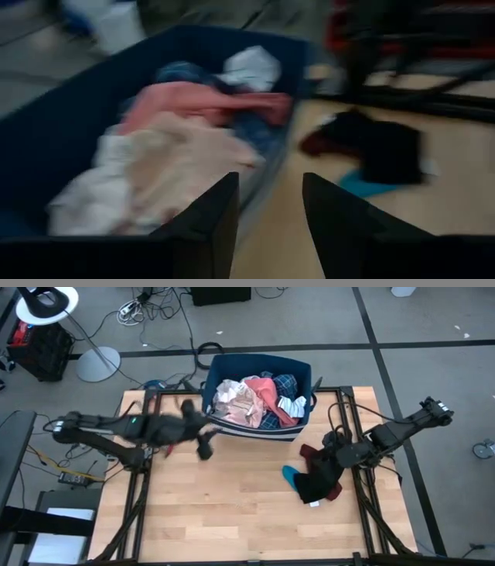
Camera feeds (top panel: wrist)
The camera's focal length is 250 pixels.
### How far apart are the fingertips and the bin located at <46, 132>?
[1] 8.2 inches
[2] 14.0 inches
[2] 14.0 inches

